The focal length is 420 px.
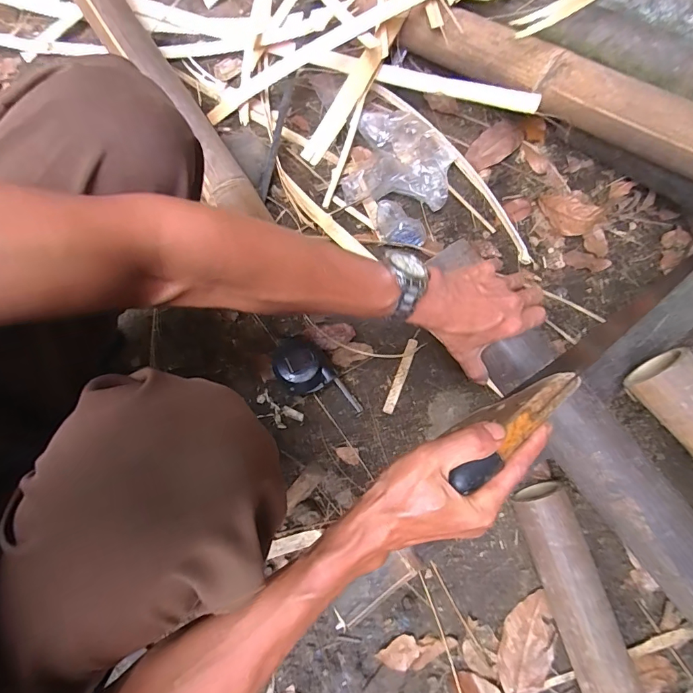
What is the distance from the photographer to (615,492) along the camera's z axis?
0.418 m

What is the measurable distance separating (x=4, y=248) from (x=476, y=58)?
712mm

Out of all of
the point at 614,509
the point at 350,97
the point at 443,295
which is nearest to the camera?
the point at 443,295

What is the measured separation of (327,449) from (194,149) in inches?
15.90

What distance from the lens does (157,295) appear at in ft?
0.867

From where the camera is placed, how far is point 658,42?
0.571 m

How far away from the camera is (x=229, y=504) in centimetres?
18.9

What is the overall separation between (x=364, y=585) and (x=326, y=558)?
0.179m

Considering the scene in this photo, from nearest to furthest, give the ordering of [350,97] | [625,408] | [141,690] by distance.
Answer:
[141,690] → [625,408] → [350,97]

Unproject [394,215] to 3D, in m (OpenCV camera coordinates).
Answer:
(0.078, -0.211, 0.685)

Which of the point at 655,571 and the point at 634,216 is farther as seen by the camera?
the point at 634,216

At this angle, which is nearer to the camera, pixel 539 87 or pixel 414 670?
pixel 414 670

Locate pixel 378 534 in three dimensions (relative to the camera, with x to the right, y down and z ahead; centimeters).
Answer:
(2.3, 13.5, 30.4)

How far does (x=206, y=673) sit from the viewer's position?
28.5 centimetres

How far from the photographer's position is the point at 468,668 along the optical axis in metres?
0.539

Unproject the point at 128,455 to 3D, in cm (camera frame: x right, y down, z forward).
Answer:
(-8.9, 4.4, 17.2)

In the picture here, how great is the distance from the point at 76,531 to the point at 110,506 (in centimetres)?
1.9

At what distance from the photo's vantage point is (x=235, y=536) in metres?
0.191

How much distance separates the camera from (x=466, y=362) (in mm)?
433

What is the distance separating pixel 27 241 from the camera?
19.0 cm

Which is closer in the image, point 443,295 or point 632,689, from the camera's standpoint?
point 443,295

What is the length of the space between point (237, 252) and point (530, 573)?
0.547 m

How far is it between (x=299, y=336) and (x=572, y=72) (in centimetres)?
52.8
